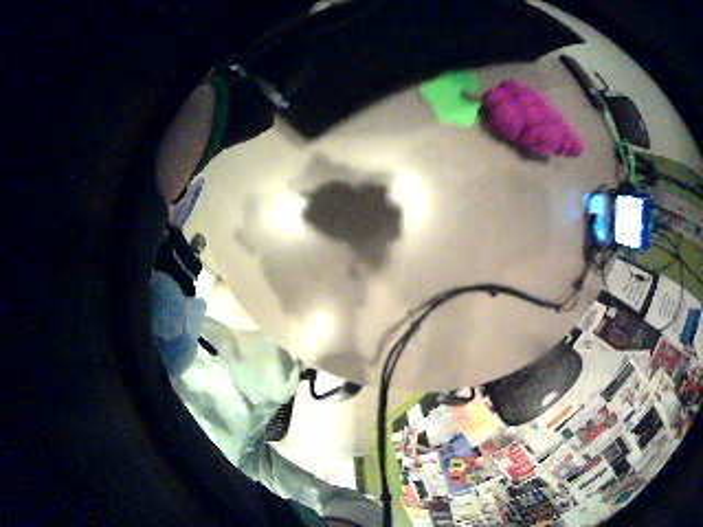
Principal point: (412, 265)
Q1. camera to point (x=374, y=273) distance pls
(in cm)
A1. 18

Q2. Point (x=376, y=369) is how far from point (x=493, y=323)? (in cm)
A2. 18

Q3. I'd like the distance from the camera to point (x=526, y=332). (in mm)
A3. 279

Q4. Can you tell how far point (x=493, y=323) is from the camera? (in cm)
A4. 24

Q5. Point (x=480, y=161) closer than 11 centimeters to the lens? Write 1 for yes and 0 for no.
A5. 0

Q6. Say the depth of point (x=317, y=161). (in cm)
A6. 14

